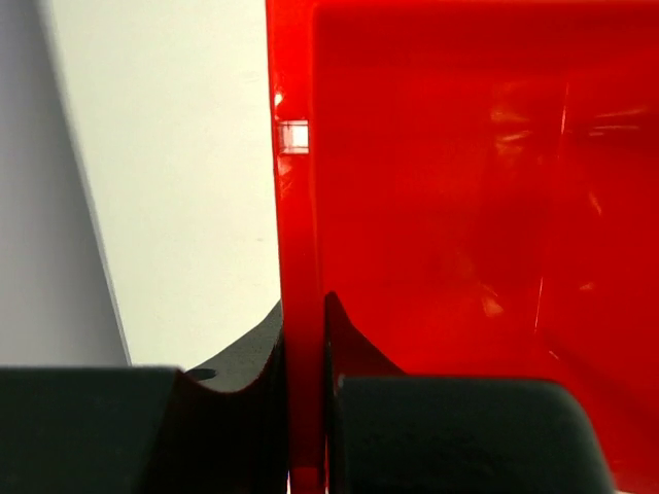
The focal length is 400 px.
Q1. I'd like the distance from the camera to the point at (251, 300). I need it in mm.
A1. 332 millimeters

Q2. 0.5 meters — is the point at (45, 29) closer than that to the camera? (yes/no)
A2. yes

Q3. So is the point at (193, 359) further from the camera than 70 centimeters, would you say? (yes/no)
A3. no

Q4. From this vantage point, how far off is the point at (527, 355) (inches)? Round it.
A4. 8 inches

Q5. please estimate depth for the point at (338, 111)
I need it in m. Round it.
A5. 0.17 meters

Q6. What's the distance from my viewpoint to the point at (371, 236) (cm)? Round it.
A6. 18 centimeters

